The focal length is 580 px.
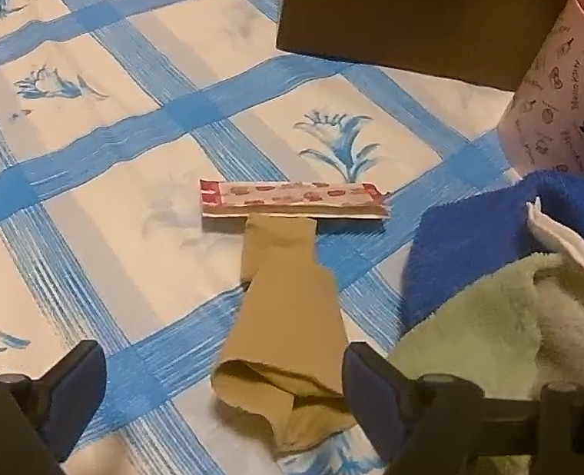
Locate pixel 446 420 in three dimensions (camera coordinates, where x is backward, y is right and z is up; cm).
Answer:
(-8.9, 2.6, -3.0)

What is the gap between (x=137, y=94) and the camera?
30.5cm

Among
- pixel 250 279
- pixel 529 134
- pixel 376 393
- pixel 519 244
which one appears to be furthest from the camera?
pixel 529 134

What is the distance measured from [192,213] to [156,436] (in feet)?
0.353

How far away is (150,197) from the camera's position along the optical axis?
265mm

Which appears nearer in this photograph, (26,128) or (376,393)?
(376,393)

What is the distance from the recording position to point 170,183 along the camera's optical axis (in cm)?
27.3

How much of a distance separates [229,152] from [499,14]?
188 millimetres

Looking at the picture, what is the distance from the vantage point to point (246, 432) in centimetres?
20.9

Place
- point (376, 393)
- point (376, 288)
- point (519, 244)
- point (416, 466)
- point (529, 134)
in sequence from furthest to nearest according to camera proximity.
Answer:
point (529, 134)
point (376, 288)
point (519, 244)
point (376, 393)
point (416, 466)

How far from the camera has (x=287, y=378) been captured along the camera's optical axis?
19.9cm

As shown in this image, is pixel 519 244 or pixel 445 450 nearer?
pixel 445 450

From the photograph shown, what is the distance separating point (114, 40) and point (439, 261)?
239mm

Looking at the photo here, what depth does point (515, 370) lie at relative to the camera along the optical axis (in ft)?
0.571

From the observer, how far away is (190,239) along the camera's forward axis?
0.256 metres

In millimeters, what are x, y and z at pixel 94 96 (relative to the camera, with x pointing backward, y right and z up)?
(-298, -109, 78)

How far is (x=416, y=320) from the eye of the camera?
0.728 feet

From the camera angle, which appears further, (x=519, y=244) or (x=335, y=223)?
(x=335, y=223)

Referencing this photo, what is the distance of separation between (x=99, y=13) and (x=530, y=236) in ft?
0.980

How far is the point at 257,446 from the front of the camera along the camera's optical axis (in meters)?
0.207

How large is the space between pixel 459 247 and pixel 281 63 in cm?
17.5

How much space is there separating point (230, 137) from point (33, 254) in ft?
0.393

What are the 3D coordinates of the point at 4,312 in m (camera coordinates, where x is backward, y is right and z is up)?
(-0.216, -0.119, -0.032)
